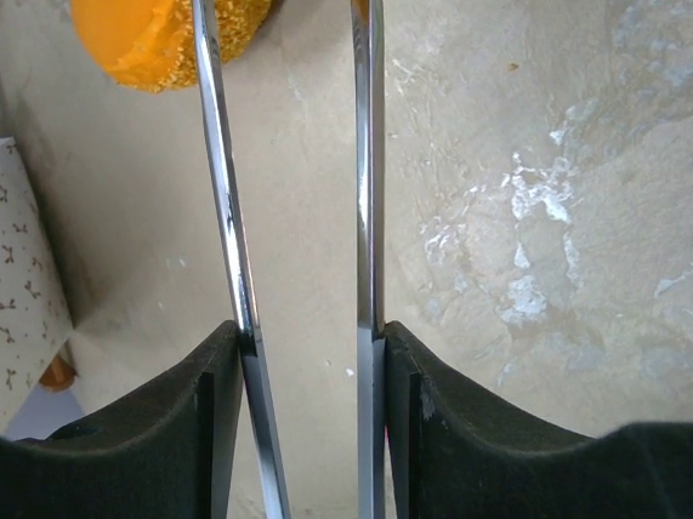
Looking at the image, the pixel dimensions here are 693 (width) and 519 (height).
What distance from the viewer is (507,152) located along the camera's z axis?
0.204 m

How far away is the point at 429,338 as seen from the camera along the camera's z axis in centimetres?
26.3

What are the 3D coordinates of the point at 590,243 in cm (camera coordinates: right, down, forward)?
(8.9, -0.6, 19.6)

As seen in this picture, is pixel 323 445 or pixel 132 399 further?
pixel 323 445

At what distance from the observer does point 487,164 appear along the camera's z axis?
21.2 centimetres

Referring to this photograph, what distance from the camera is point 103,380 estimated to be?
62.3 cm

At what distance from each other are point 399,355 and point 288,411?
276 millimetres

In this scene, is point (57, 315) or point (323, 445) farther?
point (57, 315)

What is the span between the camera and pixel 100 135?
412mm

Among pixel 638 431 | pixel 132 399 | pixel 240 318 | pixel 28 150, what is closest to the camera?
pixel 638 431

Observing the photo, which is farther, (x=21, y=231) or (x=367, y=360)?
(x=21, y=231)

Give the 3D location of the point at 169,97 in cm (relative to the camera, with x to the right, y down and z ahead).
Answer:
(-11.4, -10.4, 33.3)

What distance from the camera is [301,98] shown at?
26.2cm

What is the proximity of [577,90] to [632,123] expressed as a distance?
21 millimetres

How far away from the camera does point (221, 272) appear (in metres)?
0.365

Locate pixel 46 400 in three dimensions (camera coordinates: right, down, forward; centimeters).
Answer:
(-44.1, 20.8, 73.7)

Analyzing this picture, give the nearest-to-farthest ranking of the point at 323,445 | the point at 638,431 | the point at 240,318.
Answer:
1. the point at 638,431
2. the point at 240,318
3. the point at 323,445

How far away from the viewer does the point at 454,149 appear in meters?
0.218

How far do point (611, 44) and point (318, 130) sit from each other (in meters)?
0.134

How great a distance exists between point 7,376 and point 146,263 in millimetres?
140

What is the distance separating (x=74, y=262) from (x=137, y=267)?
0.487 ft

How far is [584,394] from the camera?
0.219m

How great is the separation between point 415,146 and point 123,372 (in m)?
0.474
